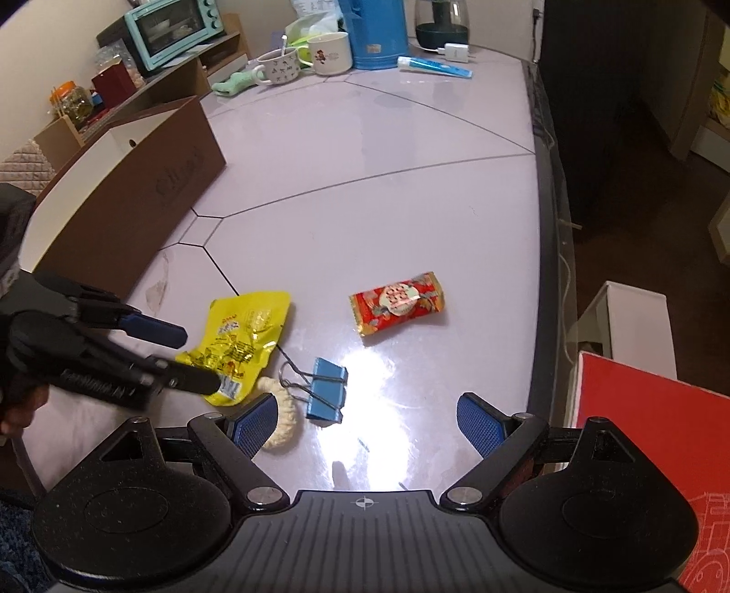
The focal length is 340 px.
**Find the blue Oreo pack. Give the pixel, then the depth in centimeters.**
I don't see any blue Oreo pack in this image.

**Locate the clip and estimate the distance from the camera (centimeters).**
(326, 394), 23.2 cm

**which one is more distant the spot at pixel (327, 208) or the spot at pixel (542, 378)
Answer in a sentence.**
It's the spot at pixel (327, 208).

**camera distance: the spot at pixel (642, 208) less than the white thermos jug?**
I don't see a white thermos jug.

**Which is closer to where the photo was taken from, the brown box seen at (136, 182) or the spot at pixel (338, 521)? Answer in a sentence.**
I'd say the spot at pixel (338, 521).

